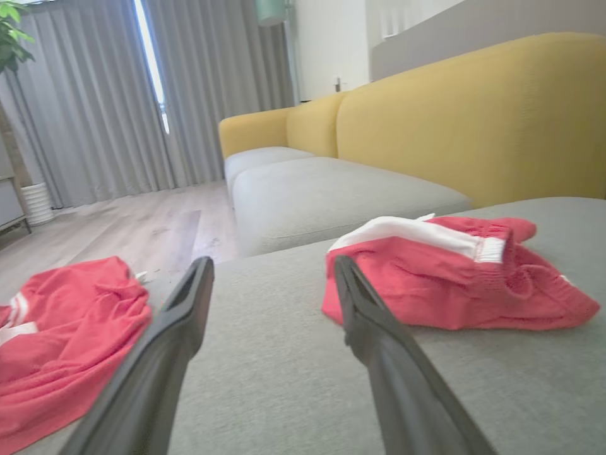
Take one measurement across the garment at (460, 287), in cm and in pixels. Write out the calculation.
Real span: about 8.9 cm
Edges: (460, 328), (461, 217)
Span in pixels = sqrt((461 - 460)^2 + (328 - 217)^2) = 111 px
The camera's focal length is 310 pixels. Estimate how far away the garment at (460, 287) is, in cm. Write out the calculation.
Depth = focal length * real span / span in pixels = 310 * 8.9 / 111 = 24.9 cm
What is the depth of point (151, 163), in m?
3.549
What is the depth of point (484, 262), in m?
0.212
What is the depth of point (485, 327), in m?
0.247
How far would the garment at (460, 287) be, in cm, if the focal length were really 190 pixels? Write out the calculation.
Depth = focal length * real span / span in pixels = 190 * 8.9 / 111 = 15.2 cm
